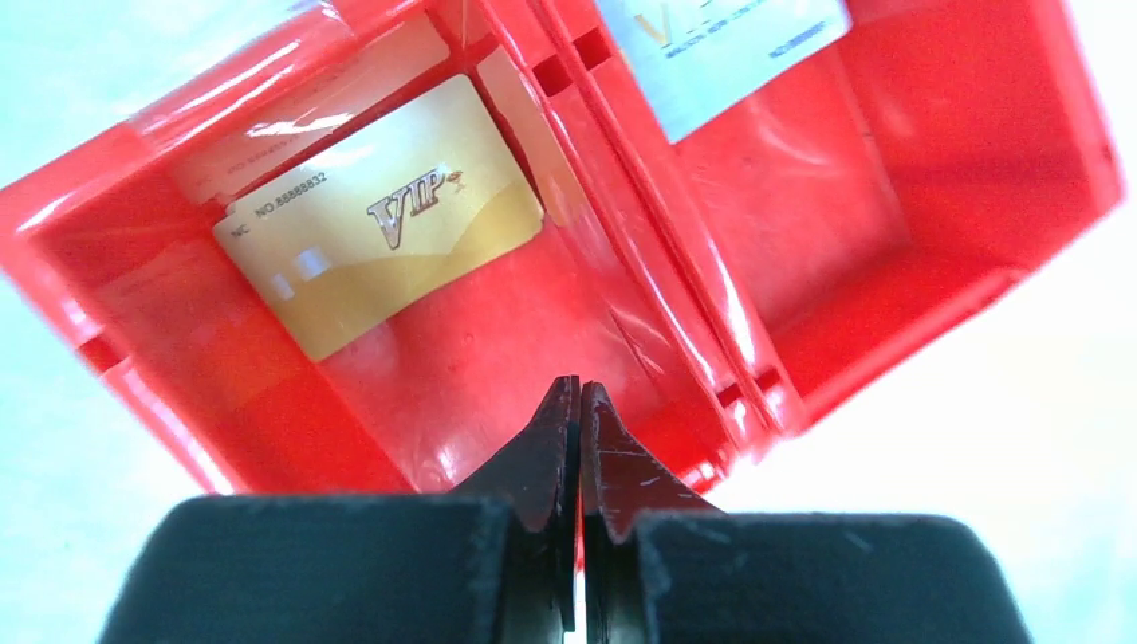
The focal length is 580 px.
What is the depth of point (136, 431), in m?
0.200
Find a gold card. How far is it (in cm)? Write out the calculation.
Pixel: (408, 204)
Endpoints: (257, 292), (507, 148)
Apparent span = √((507 - 257)² + (292 - 148)²) = 289 px
Actual span ≈ 9.5 cm
Depth = focal length · actual span / apparent span = 580 · 9.5 / 289 = 19.1 cm
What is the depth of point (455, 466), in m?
0.220
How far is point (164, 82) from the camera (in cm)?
17.9
